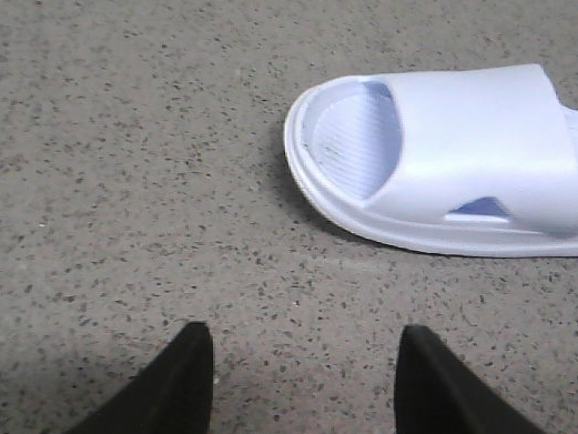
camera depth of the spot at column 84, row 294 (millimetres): 215
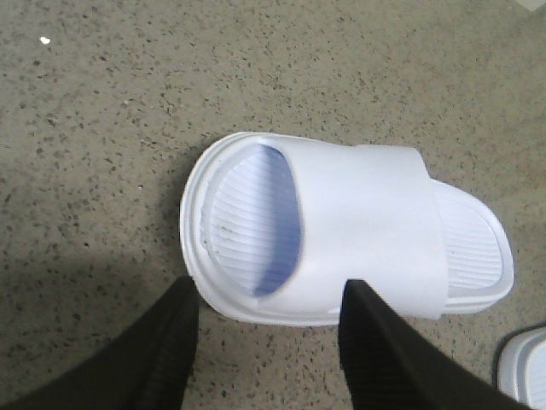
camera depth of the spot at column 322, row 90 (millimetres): 285
